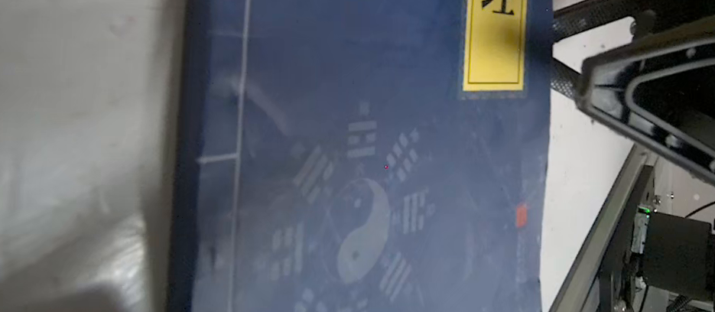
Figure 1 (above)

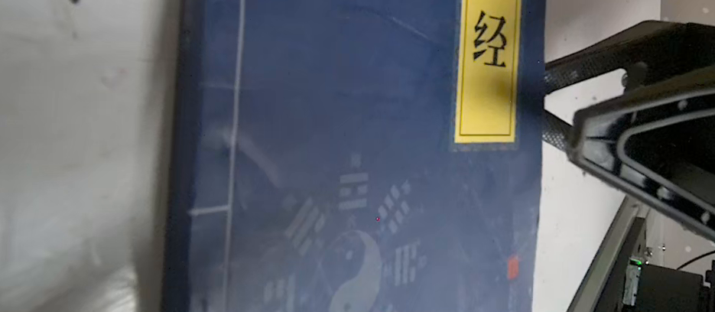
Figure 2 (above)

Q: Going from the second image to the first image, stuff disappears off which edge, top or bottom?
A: top
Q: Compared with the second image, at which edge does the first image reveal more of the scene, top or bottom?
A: bottom
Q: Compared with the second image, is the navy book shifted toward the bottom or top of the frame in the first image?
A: top
